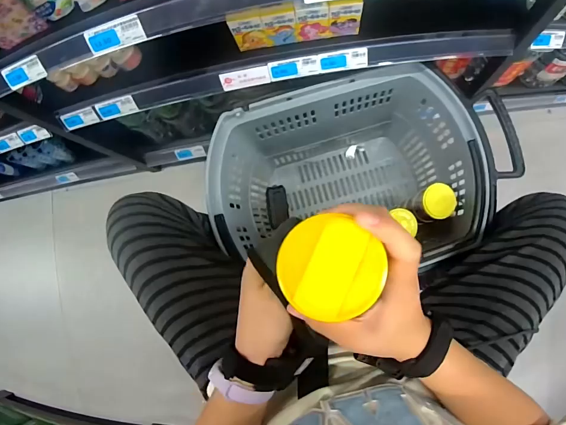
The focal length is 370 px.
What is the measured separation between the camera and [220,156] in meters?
0.636

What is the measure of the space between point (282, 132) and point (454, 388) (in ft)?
1.911

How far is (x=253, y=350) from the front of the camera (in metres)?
0.287

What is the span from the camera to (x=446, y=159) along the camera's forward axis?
0.687 meters

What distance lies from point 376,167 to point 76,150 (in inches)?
32.54

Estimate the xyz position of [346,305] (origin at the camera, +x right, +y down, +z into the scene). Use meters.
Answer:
(0.037, 0.055, 0.211)

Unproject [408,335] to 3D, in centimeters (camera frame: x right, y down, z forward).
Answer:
(9.1, 9.2, 25.0)

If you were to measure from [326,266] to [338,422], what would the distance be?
0.478 ft

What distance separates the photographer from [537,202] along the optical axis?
1.560 feet

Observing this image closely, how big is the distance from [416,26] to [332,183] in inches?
19.59

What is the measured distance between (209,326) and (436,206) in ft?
1.418

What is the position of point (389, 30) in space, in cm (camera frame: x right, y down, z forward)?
(16.5, -28.0, 50.1)

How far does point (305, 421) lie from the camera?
0.904ft

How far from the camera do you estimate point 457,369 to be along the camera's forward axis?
0.261m

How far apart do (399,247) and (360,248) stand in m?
0.024

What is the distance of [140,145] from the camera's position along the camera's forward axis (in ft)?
3.307

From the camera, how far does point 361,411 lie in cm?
26.7

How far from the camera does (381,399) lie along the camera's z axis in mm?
276
